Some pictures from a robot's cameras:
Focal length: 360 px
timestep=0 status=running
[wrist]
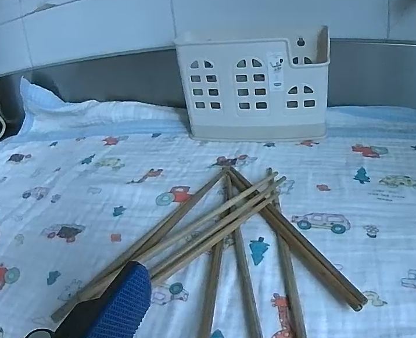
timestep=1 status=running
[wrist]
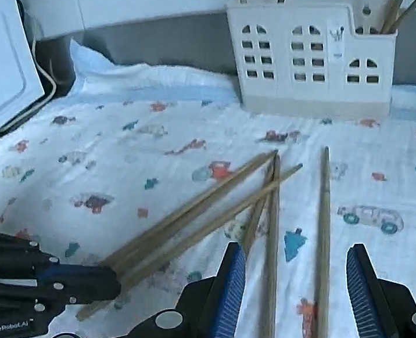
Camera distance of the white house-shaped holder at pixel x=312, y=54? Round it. approx. 14 inches
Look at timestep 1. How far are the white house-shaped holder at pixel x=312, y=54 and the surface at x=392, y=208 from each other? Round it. approx. 8 inches
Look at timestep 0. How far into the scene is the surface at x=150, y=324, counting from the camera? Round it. approx. 10 inches
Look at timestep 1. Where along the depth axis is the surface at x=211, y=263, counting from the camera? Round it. approx. 11 inches
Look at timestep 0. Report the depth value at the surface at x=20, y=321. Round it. approx. 11 inches
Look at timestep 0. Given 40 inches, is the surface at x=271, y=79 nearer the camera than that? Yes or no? yes
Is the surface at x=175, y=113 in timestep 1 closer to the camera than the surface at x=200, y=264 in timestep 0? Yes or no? no
